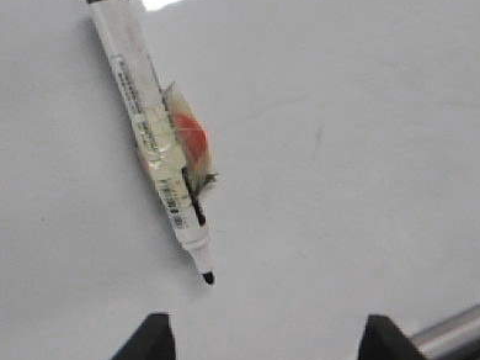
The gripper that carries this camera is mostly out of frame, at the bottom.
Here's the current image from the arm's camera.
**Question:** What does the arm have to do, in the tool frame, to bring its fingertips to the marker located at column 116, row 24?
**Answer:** 54 millimetres left, 48 millimetres up, 140 millimetres forward

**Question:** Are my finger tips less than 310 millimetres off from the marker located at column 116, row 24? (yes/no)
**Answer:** Yes

